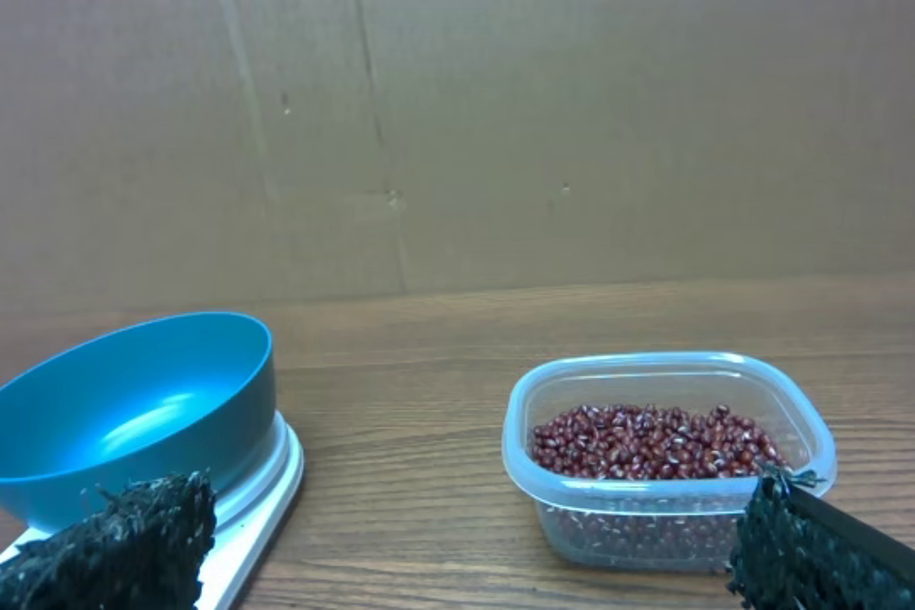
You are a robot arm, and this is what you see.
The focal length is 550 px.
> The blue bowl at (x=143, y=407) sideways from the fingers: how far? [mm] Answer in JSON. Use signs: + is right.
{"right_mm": -244}
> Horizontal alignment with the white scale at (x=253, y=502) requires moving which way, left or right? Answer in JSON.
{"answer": "left"}
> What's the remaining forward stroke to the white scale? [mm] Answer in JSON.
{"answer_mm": 176}
